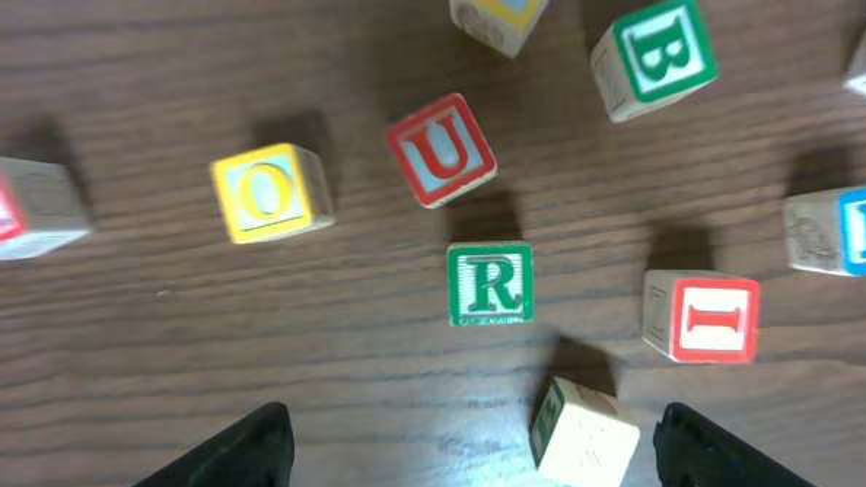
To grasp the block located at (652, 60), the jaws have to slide right.
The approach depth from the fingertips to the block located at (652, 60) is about 10 cm.
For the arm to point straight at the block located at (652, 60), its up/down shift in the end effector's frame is 6 cm up.
